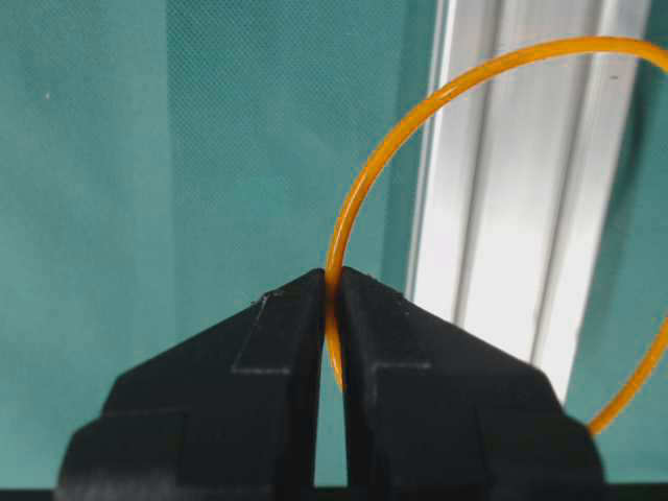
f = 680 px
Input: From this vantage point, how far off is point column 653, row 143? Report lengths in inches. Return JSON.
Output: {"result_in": 9.6}
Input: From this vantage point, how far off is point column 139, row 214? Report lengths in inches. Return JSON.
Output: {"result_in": 10.2}
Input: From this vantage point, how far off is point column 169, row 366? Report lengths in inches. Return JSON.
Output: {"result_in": 3.4}
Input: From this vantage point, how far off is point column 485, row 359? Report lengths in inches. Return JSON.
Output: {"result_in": 3.6}
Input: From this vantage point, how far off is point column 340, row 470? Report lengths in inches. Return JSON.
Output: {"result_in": 12.7}
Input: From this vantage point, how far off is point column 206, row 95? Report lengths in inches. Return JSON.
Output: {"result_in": 9.5}
